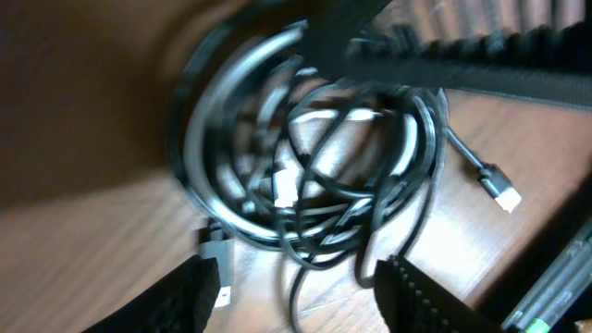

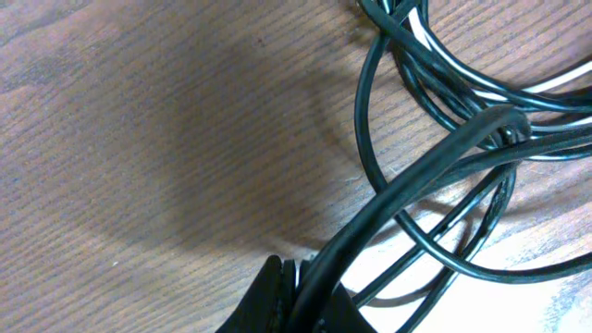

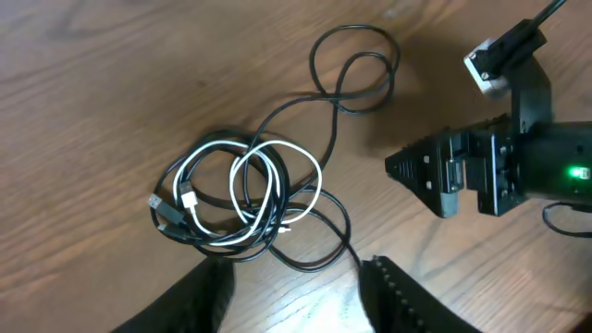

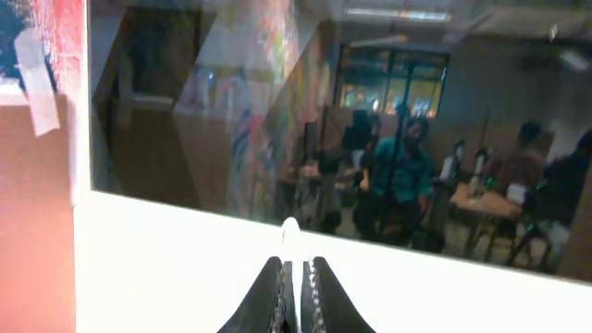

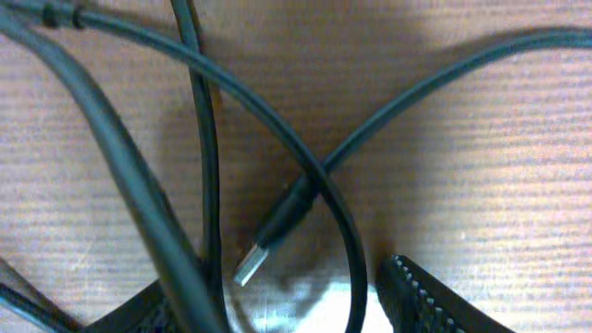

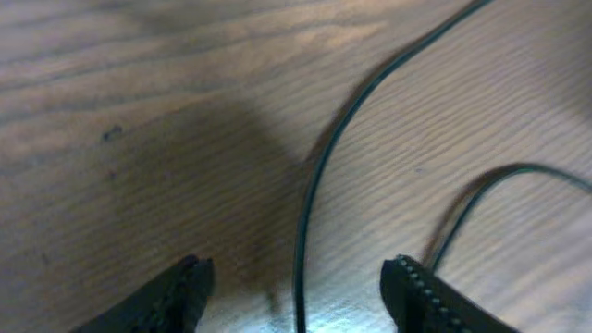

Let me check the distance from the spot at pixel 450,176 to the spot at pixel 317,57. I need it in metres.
That's roughly 0.095 m.
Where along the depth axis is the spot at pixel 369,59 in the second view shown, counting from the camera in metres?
It's 0.123 m away.
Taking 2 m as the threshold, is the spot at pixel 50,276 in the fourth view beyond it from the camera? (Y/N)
N
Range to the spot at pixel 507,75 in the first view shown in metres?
I'd estimate 0.061 m.
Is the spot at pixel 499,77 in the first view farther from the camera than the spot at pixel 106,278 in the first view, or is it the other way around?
The spot at pixel 106,278 in the first view, I'd say.
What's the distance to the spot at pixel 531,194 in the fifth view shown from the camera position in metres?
Close to 0.096 m.
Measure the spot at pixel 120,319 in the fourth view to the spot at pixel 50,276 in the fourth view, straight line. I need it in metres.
I'd say 0.196 m.
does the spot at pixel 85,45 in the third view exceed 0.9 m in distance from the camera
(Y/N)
N
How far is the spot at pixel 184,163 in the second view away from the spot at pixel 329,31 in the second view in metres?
The distance is about 0.083 m.
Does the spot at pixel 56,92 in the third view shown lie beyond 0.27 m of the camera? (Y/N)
Y
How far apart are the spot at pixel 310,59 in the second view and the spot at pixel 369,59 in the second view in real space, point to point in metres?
Estimated: 0.024 m.
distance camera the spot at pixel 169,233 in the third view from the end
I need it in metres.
0.690 m or so.
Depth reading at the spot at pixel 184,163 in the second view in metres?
Roughly 0.130 m from the viewpoint.
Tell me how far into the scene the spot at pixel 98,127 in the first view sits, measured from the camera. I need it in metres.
Approximately 0.115 m.
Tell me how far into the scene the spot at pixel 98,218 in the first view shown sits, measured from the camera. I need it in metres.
Roughly 0.124 m.
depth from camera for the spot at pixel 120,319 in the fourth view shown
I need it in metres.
The camera is 0.733 m from the spot at pixel 120,319 in the fourth view shown.
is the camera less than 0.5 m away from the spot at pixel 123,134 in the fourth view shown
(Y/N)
N
